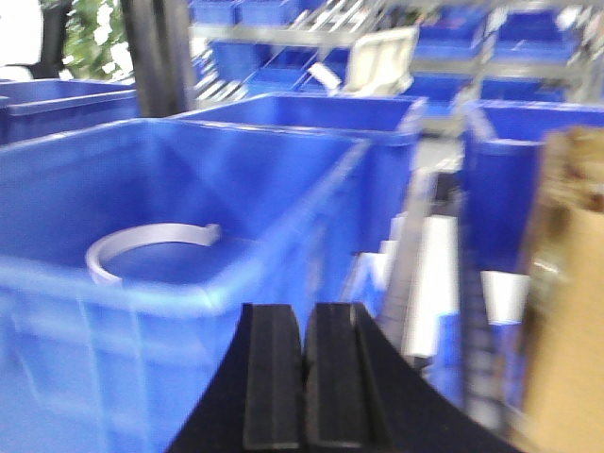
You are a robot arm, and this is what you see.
Query: Does this frame include the pale curved strip? Reply YES or NO.
Result: YES
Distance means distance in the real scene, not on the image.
Query: What's the as-the-crow-flies distance from the point at (161, 150) to the point at (264, 354)?
Result: 0.598 meters
Query: Of the two, the point at (209, 212) and the point at (46, 310), which one is farther back?
Result: the point at (209, 212)
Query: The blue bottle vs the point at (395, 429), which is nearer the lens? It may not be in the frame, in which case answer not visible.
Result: not visible
